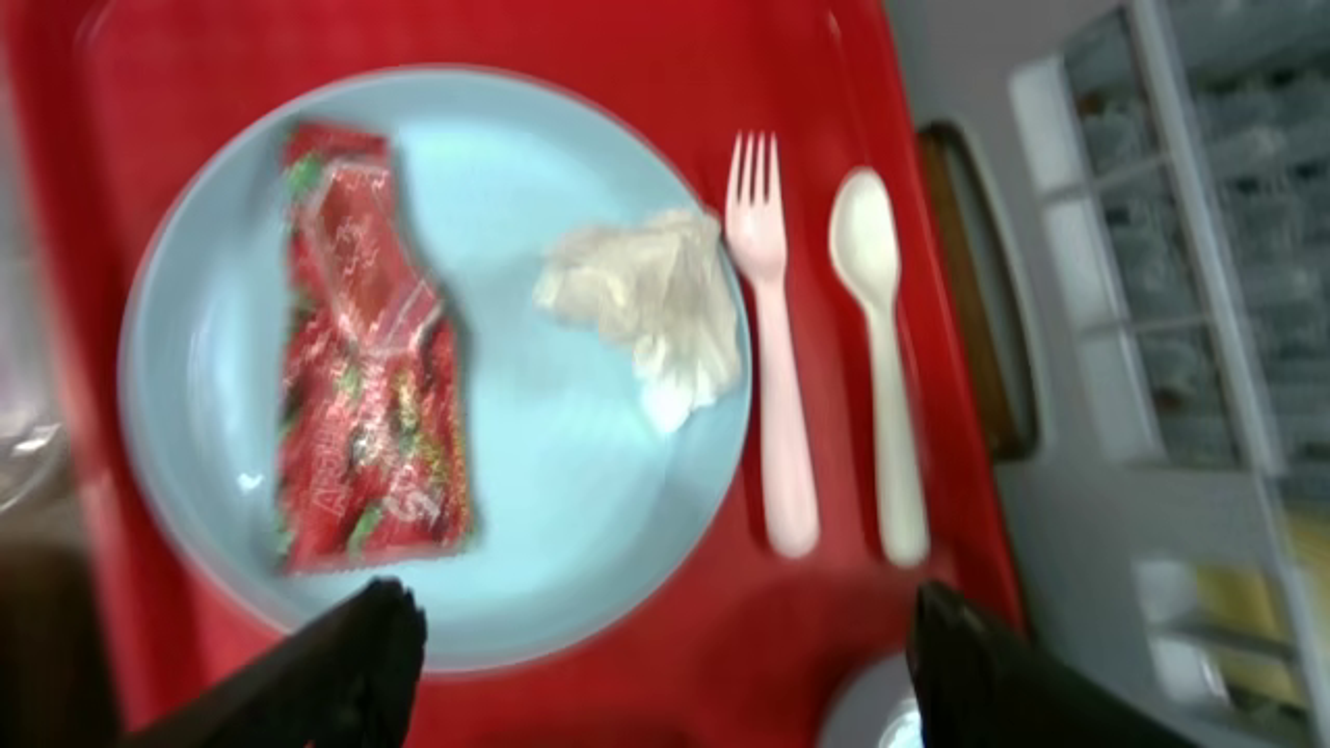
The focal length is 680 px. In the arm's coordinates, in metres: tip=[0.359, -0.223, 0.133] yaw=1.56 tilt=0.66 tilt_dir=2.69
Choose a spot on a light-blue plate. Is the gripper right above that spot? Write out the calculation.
Light-blue plate: pixel (597, 491)
Spot straight below the gripper: (532, 527)
Gap right in the image ≈ 0.022 m
Gap up in the image ≈ 0.012 m
Image right, in the arm's axes = (cos(yaw), sin(yaw)) = (cos(1.56), sin(1.56)) = (0.011, 1.000)
Image up, in the arm's axes = (-sin(yaw), cos(yaw)) = (-1.000, 0.011)
Move = gap right × image right + gap up × image up = 0.022 × (0.011, 1.000) + 0.012 × (-1.000, 0.011) = (-0.012, 0.022) m
Target = tip + move = (0.359, -0.223) + (-0.012, 0.022) = (0.347, -0.201) m
Distance to move = √((-0.012)² + 0.022²) = 0.025 m
Lined up (within 0.02 m)? 0.025 ≥ 0.02, so no
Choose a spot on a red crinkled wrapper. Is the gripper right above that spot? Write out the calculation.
Red crinkled wrapper: pixel (370, 456)
Spot straight below the gripper: (532, 527)
Gap right in the image ≈ -0.050 m
Gap up in the image ≈ 0.022 m
Image right, in the arm's axes = (cos(yaw), sin(yaw)) = (cos(1.56), sin(1.56)) = (0.011, 1.000)
Image up, in the arm's axes = (-sin(yaw), cos(yaw)) = (-1.000, 0.011)
Move = gap right × image right + gap up × image up = -0.050 × (0.011, 1.000) + 0.022 × (-1.000, 0.011) = (-0.023, -0.050) m
Target = tip + move = (0.359, -0.223) + (-0.023, -0.050) = (0.336, -0.273) m
Distance to move = √((-0.023)² + (-0.050)²) = 0.055 m
Lined up (within 0.02 m)? 0.055 ≥ 0.02, so no
